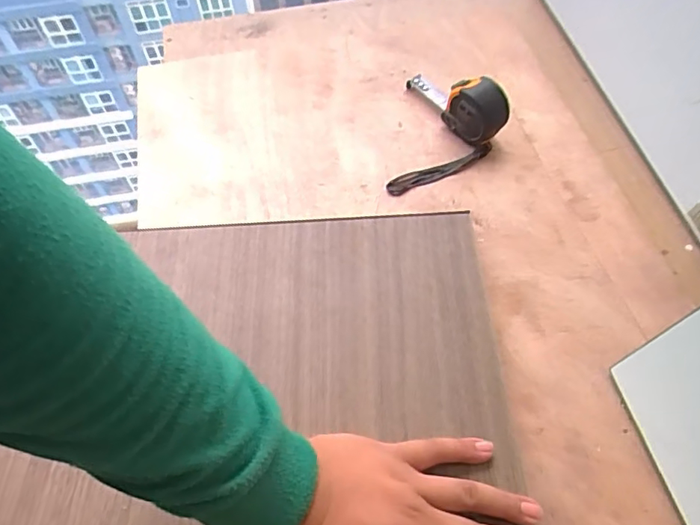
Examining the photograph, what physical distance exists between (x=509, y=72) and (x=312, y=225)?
31.1 centimetres

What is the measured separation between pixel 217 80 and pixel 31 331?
0.499 meters

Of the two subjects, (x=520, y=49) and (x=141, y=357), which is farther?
(x=520, y=49)

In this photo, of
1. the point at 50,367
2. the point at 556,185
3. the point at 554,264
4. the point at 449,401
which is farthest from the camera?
the point at 556,185

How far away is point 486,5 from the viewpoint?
0.692 m

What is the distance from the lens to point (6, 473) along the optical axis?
0.367m

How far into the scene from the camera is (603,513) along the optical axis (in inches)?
14.35

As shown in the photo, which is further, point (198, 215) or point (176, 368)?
point (198, 215)

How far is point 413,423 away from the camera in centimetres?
37.8

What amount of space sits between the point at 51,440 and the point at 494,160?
44.8cm

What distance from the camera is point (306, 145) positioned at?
0.559 metres

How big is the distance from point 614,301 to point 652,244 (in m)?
0.082

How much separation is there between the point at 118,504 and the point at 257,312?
16.0 cm

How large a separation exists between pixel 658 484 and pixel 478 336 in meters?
0.155

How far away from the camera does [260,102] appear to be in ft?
1.983

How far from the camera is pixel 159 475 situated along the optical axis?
246 mm

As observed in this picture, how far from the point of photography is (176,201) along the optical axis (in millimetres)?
519

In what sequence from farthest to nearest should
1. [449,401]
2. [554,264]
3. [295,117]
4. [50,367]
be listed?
1. [295,117]
2. [554,264]
3. [449,401]
4. [50,367]

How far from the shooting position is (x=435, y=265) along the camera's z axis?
1.458 feet

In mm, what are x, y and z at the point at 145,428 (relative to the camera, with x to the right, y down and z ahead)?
(-88, 72, 232)

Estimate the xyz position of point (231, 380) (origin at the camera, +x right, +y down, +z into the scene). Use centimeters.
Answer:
(-6.0, 5.9, 27.0)

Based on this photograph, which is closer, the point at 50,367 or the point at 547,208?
the point at 50,367

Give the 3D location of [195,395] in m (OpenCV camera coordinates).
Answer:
(-0.071, 0.061, 0.245)
